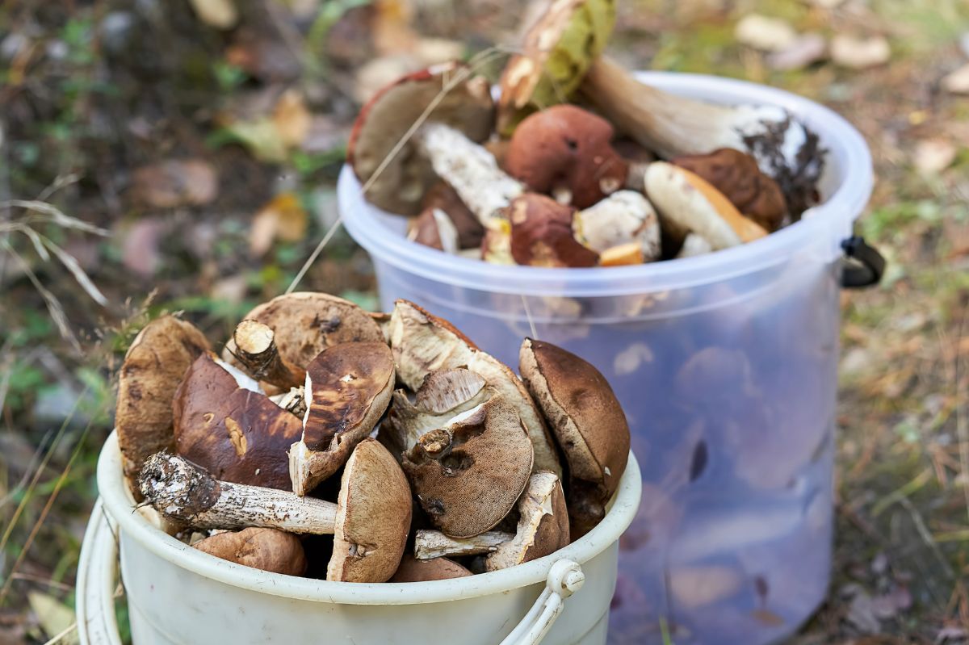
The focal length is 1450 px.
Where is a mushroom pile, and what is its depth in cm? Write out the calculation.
Location: (364, 444)
Endpoints: (120, 425), (624, 463)
Size in pixels = √((624 - 120)² + (463 - 425)²) = 505 px
Actual size ≈ 22.3 cm
Distance from the camera = focal length × actual size / size in pixels = 1450 × 22.3 / 505 = 64.0 cm
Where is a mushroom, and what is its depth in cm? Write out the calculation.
Location: (347, 518)
Endpoints: (140, 485), (408, 524)
Size in pixels = √((408 - 140)² + (524 - 485)²) = 271 px
Actual size ≈ 11.6 cm
Distance from the camera = focal length × actual size / size in pixels = 1450 × 11.6 / 271 = 62.1 cm
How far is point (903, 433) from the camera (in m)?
1.134
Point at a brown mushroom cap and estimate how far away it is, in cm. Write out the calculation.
Location: (580, 425)
Endpoints: (551, 344), (602, 517)
Size in pixels = √((602 - 551)² + (517 - 344)²) = 180 px
Actual size ≈ 8.2 cm
Distance from the camera = focal length × actual size / size in pixels = 1450 × 8.2 / 180 = 66.1 cm
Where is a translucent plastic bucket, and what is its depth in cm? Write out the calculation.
Location: (688, 387)
Endpoints: (641, 77), (804, 615)
Size in pixels = √((804 - 641)² + (615 - 77)²) = 562 px
Actual size ≈ 33.4 cm
Distance from the camera = focal length × actual size / size in pixels = 1450 × 33.4 / 562 = 86.2 cm
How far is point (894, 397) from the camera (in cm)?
117.4
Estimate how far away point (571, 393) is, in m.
0.657
